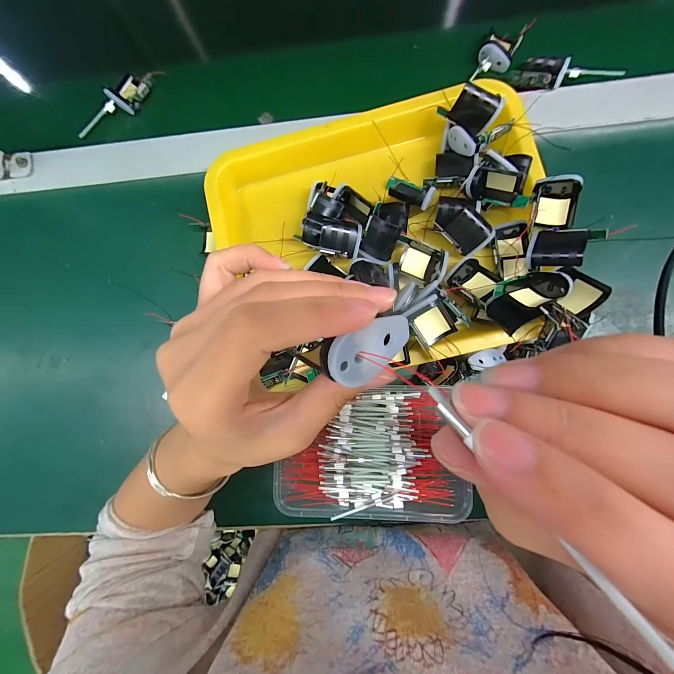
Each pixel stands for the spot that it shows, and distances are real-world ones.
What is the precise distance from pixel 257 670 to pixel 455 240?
358mm

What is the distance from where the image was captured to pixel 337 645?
0.604ft

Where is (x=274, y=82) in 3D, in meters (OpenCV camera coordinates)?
(-0.084, -0.338, 0.393)

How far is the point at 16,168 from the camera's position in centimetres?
35.9

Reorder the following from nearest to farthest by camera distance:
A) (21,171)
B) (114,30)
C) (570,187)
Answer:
(570,187) < (21,171) < (114,30)

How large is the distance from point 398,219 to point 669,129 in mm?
300

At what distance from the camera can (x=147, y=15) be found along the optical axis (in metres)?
0.610

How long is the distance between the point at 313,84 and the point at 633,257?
437 mm

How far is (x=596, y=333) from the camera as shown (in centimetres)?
30.5

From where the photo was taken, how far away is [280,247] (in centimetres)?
32.5

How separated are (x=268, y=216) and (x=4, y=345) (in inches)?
15.71

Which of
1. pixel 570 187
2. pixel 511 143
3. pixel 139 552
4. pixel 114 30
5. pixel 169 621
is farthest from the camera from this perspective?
pixel 114 30

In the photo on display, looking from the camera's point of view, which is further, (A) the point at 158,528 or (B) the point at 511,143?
(B) the point at 511,143

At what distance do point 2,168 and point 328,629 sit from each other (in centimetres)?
58.3

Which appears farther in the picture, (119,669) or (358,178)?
(358,178)

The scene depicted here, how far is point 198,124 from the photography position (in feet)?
1.320

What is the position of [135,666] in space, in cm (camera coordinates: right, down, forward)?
(-11.3, 18.5, 16.5)

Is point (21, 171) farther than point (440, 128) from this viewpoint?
Yes

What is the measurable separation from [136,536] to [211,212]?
0.295 metres

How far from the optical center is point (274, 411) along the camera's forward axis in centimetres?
12.0

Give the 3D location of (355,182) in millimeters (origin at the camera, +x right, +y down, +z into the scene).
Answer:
(19, -161, 308)

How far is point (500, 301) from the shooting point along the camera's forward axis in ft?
0.866

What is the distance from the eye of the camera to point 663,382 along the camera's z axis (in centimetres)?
6.1
